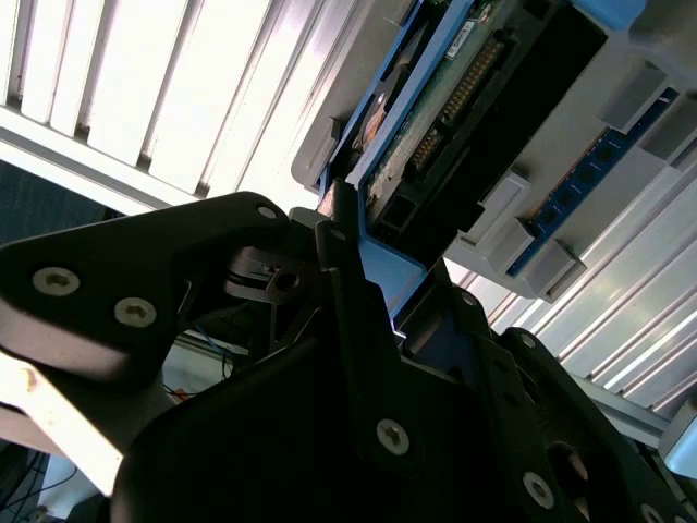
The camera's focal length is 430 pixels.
camera-to-point [87, 117] minus camera-to-point [390, 449] in m?
Answer: 0.201 m, approximately.
In three-dimensional space, how far apart are point [191, 82] and point [632, 335] in m?
Answer: Straight line: 0.381 m.
Pick the nearer of point [661, 278] and point [296, 448].
Answer: That would be point [296, 448].
How far is point [682, 258] from me, looking through this camera in m?
Answer: I'd estimate 0.314 m.
Which is at a greater distance from the camera, point [191, 82] or point [632, 335]?
Answer: Point [632, 335].
distance from point [87, 117] to point [661, 278] in m?
Answer: Straight line: 0.416 m.
How far off is point [296, 448] from point [682, 258] in m?
Answer: Roughly 0.357 m in a straight line.
